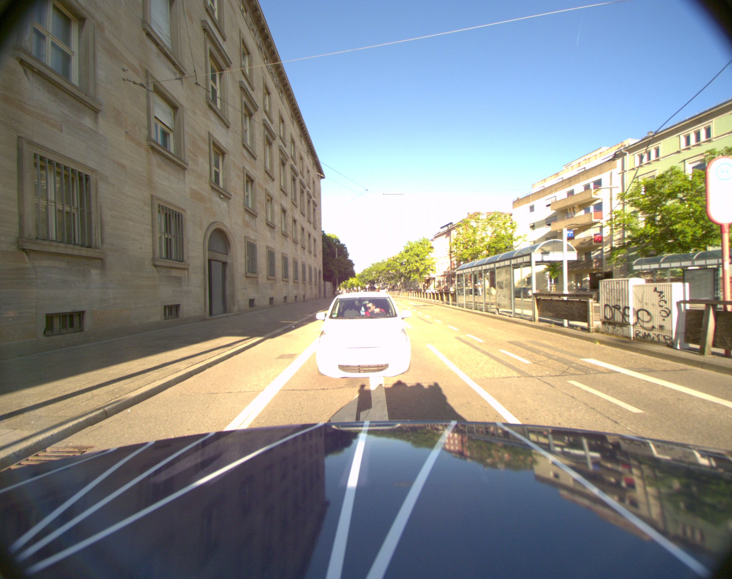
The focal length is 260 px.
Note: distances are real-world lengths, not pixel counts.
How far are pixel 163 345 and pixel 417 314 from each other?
12.0 meters

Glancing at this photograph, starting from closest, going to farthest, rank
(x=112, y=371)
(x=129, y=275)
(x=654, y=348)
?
(x=112, y=371) < (x=654, y=348) < (x=129, y=275)

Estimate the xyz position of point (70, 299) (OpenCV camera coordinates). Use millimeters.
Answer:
(-7417, 175, 6420)

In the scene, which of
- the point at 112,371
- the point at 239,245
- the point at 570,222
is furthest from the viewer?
the point at 570,222

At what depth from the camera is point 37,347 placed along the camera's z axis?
577cm

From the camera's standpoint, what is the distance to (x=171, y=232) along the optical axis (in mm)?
10133

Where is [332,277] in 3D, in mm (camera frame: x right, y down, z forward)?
(-7125, -2975, 52461)

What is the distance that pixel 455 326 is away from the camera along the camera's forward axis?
10.4 m

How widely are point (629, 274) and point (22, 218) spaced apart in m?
42.1

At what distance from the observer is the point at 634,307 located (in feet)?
19.5

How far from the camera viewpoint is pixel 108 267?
7.37 meters

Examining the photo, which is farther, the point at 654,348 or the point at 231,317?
the point at 231,317

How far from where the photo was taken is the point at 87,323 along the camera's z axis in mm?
6809

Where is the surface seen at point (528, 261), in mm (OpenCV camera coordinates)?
(6068, -1151, 9695)

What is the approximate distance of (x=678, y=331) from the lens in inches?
204

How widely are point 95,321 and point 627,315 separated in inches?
533

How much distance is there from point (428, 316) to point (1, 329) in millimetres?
14186

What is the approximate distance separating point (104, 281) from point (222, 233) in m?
6.56

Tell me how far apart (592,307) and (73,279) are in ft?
44.3

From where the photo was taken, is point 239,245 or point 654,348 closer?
point 654,348

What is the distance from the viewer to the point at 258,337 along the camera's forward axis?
350 inches

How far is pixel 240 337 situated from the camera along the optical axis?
8.83 metres

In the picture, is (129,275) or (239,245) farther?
(239,245)
